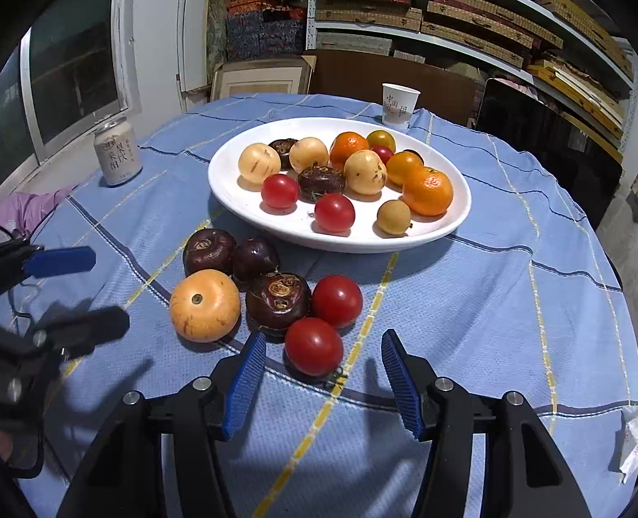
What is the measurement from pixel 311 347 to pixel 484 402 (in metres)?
0.080

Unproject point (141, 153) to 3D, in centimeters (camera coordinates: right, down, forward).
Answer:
(-30.6, -18.5, 33.5)

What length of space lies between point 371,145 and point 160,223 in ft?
0.798

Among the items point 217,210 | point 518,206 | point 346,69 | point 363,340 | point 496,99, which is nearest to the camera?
point 363,340

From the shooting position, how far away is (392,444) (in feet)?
0.332

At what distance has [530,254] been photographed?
18.8 centimetres

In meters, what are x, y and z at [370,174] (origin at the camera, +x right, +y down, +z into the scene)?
(0.044, -0.073, 0.207)

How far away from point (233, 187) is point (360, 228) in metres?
0.120

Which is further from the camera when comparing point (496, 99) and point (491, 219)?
point (496, 99)

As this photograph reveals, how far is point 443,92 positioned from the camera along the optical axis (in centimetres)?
93.0

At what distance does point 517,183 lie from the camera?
32.3cm

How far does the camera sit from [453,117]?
989mm

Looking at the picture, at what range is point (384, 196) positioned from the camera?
236mm

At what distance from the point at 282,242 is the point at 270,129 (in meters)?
0.180

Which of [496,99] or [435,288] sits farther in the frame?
[496,99]

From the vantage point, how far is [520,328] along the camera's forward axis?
14.7cm

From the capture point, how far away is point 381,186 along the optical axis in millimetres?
218

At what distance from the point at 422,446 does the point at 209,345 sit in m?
0.135

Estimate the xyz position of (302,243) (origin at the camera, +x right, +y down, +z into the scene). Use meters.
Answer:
(-0.011, -0.010, 0.165)

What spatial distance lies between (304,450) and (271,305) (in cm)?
7.9

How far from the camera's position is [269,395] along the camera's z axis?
119 millimetres

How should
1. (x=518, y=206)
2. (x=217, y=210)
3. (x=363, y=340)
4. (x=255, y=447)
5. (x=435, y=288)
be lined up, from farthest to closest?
(x=518, y=206)
(x=217, y=210)
(x=435, y=288)
(x=363, y=340)
(x=255, y=447)
